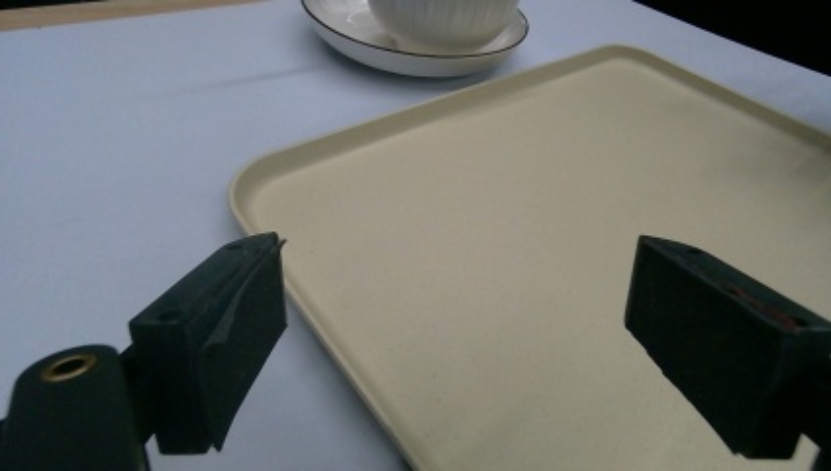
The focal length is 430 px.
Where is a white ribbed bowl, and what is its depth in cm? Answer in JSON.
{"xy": [445, 26], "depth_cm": 27.5}
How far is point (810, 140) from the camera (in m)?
0.312
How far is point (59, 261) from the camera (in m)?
0.179
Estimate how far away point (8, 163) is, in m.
0.213
